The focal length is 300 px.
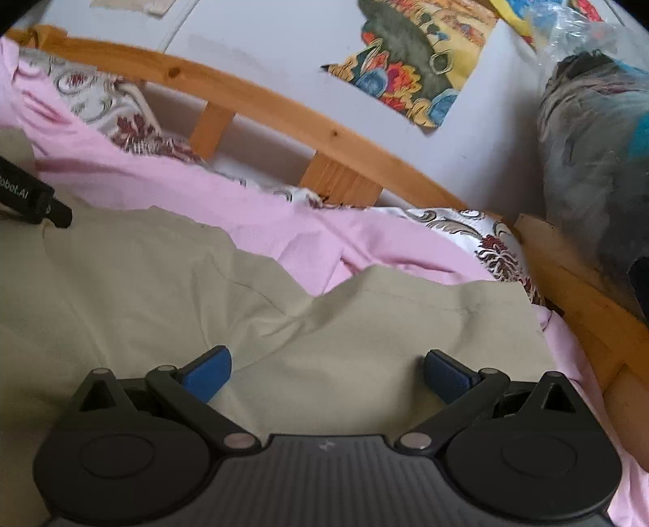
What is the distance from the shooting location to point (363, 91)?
43.6 centimetres

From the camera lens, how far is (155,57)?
31.5 centimetres

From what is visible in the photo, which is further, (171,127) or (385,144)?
(385,144)

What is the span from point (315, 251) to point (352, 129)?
1.067 feet

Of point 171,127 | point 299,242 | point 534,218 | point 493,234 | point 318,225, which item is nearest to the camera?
point 299,242

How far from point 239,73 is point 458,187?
443 mm

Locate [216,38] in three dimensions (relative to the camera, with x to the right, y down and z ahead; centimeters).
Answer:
(-19.9, -42.9, 36.9)

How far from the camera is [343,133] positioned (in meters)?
0.401

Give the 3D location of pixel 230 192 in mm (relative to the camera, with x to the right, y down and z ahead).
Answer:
(-109, -100, 306)

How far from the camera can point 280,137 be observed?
417 millimetres

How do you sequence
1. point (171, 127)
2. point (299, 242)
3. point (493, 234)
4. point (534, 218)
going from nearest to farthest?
point (299, 242), point (493, 234), point (171, 127), point (534, 218)

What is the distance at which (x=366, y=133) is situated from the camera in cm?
46.7

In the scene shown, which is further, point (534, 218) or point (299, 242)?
point (534, 218)

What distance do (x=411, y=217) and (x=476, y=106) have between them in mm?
317

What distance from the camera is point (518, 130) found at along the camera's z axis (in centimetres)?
47.2

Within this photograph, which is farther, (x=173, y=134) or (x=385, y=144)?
(x=385, y=144)

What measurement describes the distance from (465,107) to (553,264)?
0.323 meters

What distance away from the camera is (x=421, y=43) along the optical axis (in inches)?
15.69

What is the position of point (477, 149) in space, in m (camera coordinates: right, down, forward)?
(0.276, -0.258, 0.488)

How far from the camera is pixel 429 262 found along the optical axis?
27.3 cm

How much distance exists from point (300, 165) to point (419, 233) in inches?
8.91

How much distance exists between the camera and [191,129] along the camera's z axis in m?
0.392

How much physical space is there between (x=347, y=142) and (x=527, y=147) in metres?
0.399
